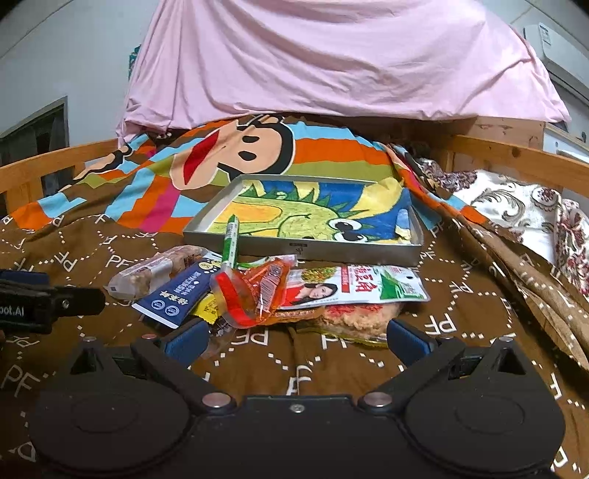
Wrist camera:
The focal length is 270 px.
Check whether the camera can see an orange-red sachet.
=> yes
How far is the spot at pixel [363, 367] away from the spot at pixel [228, 226]? (Unit: cm)
=> roughly 24.9 centimeters
